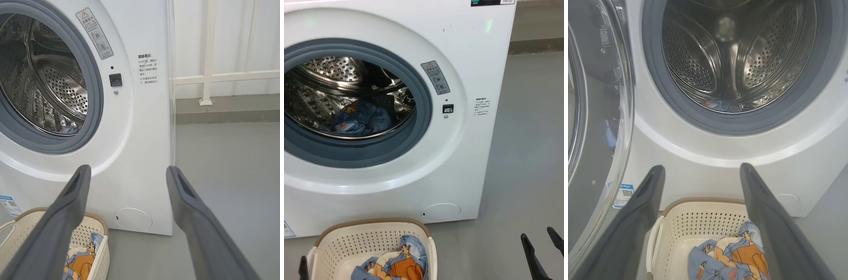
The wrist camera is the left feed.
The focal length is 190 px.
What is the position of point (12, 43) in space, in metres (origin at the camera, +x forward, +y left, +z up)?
(0.474, 0.345, 0.264)

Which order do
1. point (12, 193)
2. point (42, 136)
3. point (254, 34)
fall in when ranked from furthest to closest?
point (254, 34)
point (12, 193)
point (42, 136)

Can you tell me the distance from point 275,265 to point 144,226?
32.3 centimetres

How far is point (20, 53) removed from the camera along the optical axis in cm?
52.6

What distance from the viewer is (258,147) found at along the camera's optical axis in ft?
2.813

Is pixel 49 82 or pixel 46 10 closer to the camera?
pixel 46 10

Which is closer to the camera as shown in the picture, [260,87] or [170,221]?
[170,221]

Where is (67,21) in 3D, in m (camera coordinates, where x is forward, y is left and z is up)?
(0.303, 0.120, 0.199)

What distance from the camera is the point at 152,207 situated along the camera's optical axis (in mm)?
480

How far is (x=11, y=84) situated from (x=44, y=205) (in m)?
0.371

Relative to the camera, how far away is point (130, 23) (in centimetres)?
27.4

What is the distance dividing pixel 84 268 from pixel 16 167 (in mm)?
315

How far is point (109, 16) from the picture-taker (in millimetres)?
276

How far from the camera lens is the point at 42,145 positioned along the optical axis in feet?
1.511

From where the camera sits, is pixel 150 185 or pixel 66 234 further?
pixel 150 185

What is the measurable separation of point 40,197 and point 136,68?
46.8 centimetres

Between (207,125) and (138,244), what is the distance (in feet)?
2.459

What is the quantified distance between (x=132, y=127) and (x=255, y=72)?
0.930 metres

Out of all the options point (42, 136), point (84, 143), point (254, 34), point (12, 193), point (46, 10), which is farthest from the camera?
point (254, 34)

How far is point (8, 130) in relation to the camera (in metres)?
0.450

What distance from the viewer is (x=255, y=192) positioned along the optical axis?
0.657 metres

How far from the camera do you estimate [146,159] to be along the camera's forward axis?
0.402 meters

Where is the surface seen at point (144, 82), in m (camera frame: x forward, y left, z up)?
(0.317, -0.007, 0.096)
